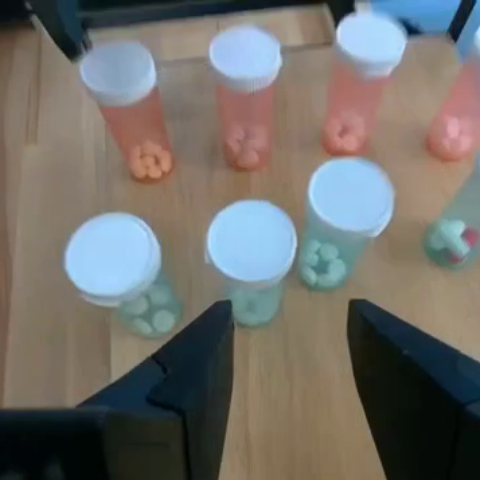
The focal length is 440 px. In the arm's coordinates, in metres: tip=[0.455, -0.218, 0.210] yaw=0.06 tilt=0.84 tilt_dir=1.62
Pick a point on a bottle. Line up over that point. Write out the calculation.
Bottle: at (117, 66)
Going straight down, the gripper lands at: (279, 371)
Gap right in the image ≈ -0.061 m
Gap up in the image ≈ 0.093 m
Image right, in the arm's axes = (cos(yaw), sin(yaw)) = (cos(0.06), sin(0.06)) = (0.998, 0.060)
Image up, in the arm's axes = (-sin(yaw), cos(yaw)) = (-0.060, 0.998)
Move = gap right × image right + gap up × image up = -0.061 × (0.998, 0.060) + 0.093 × (-0.060, 0.998) = (-0.066, 0.089) m
Goal = tip + move = (0.455, -0.218) + (-0.066, 0.089) = (0.389, -0.129) m
Length of the move = √((-0.066)² + 0.089²) = 0.111 m
Lined up before moving (within 0.02 m)? 0.111 ≥ 0.02, so no
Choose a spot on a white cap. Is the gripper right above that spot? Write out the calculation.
White cap: at (114, 249)
Going straight down, the gripper lands at: (279, 371)
Gap right in the image ≈ -0.051 m
Gap up in the image ≈ 0.021 m
Image right, in the arm's axes = (cos(yaw), sin(yaw)) = (cos(0.06), sin(0.06)) = (0.998, 0.060)
Image up, in the arm's axes = (-sin(yaw), cos(yaw)) = (-0.060, 0.998)
Move = gap right × image right + gap up × image up = -0.051 × (0.998, 0.060) + 0.021 × (-0.060, 0.998) = (-0.052, 0.018) m
Goal = tip + move = (0.455, -0.218) + (-0.052, 0.018) = (0.403, -0.200) m
Length of the move = √((-0.052)² + 0.018²) = 0.055 m
Lined up (within 0.02 m)? 0.055 ≥ 0.02, so no
